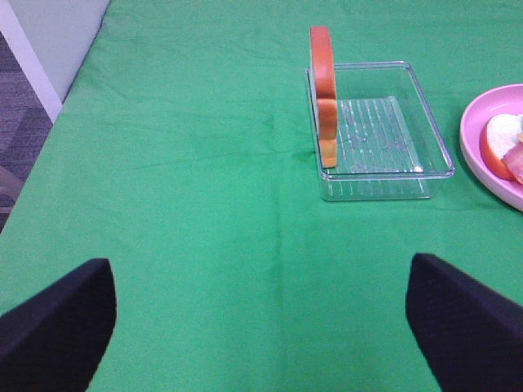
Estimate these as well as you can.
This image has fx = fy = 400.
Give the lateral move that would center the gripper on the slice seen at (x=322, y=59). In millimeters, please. Right by 66 mm.
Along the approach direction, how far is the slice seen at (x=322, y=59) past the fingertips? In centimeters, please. Roughly 31 cm.
